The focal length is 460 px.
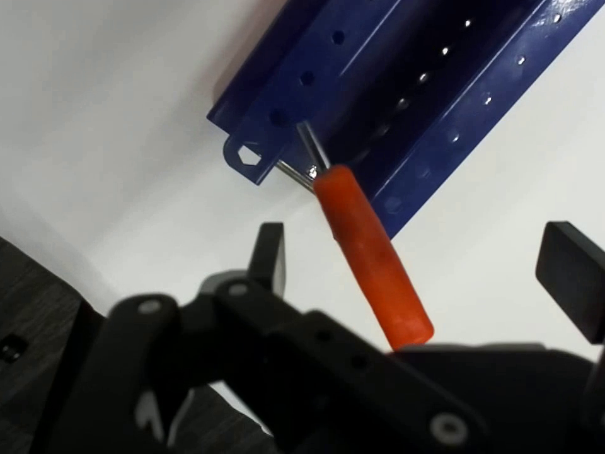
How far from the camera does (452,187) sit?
29.1 centimetres

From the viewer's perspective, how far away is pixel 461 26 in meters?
0.235

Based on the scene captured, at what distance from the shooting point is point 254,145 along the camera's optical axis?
21.6 cm

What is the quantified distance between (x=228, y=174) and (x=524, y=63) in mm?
170

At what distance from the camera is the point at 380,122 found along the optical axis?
0.253m

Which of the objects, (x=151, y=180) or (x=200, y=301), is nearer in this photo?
(x=200, y=301)

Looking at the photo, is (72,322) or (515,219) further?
(72,322)

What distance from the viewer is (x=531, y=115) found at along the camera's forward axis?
0.275m

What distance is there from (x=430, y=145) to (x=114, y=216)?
7.60 inches

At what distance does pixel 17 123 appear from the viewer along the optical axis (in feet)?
0.893

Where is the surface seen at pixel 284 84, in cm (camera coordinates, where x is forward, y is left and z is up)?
(20.6, 0.8, 6.3)

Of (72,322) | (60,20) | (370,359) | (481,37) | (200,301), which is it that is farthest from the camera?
(72,322)

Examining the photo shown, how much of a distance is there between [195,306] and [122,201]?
193 mm

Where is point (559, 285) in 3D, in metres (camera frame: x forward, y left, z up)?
(0.143, -0.082, -0.019)

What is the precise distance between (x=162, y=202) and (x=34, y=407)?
1.731m

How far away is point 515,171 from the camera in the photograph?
0.288m

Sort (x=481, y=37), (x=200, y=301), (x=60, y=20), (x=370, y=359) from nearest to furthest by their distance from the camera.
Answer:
(x=370, y=359), (x=200, y=301), (x=481, y=37), (x=60, y=20)

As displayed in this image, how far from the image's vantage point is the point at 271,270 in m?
0.126

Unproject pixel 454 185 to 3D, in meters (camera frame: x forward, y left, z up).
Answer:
(0.291, -0.098, 0.027)

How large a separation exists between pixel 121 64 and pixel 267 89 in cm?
10.3

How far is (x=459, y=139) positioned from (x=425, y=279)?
0.125 m

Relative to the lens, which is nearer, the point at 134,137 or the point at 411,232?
the point at 134,137

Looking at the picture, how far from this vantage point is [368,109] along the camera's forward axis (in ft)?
0.827
